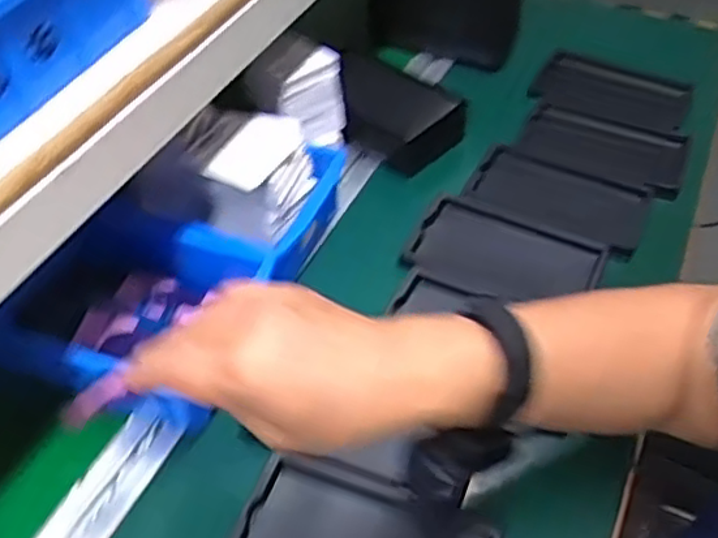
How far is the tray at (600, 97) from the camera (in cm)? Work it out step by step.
Opposite edges: (538, 73), (686, 116)
Physical size: about 17.1 cm
Apparent size = sqrt((686 - 538)^2 + (116 - 73)^2) = 154 px
Focal length: about 740 px
Depth = focal length * physical size / apparent size = 740 * 17.1 / 154 = 82.2 cm
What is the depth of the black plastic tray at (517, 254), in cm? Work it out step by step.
Opposite edges: (419, 226), (594, 287)
Physical size: about 16.0 cm
Apparent size = sqrt((594 - 419)^2 + (287 - 226)^2) = 185 px
Depth = focal length * physical size / apparent size = 740 * 16.0 / 185 = 64.0 cm
